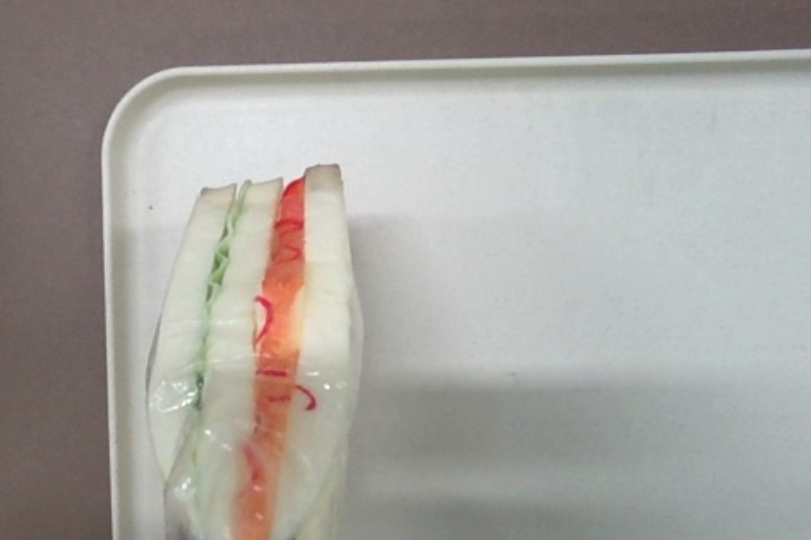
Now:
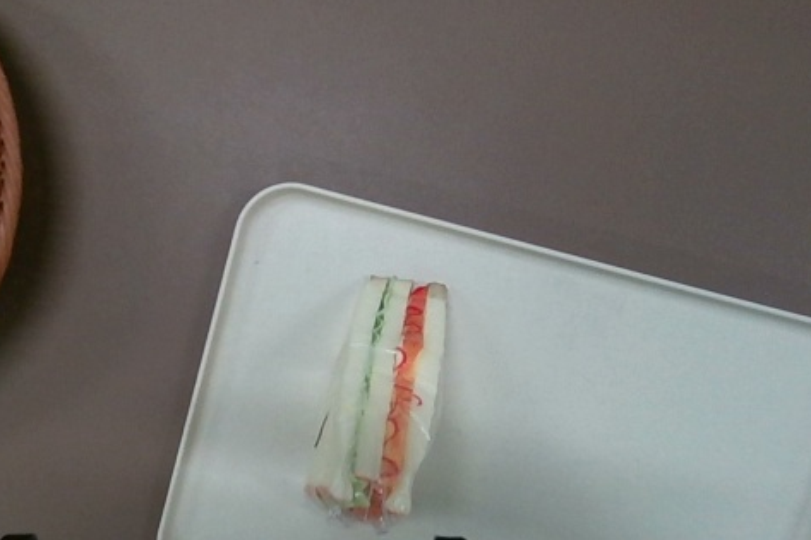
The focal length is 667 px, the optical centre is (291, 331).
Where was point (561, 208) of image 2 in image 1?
out of view
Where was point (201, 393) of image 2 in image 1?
[124, 417]
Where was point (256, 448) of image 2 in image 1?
hidden
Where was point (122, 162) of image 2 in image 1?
out of view
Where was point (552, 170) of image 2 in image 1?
out of view
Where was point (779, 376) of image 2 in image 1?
out of view
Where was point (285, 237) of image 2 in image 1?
[182, 157]
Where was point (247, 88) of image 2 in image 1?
out of view
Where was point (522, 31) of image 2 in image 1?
out of view
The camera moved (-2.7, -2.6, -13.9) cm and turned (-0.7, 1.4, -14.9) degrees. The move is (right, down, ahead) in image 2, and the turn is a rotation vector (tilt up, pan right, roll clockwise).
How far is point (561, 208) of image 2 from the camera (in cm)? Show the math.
Same point in image 1: out of view, so can't triangulate
Depth by eye: about 38.8 cm
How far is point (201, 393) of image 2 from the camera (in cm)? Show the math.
Same point in image 1: (124, 417)
Lens distortion: small
Corrected for the turn = (124, 417) rotated by (0.7, -1.4, 14.9) degrees = (91, 361)
Parallax in x = 91 - 201 = -110 px
Pixels from centre = 91 - 291 = -200 px
Depth = (focal length * move right - pixels from centre * move ahead) / parallax = (667 * (-2.7) - (-200) * (-13.9)) / (-110) = (-1800.9 - 2780) / (-110) = -4580.9 / (-110) = 41.6 cm
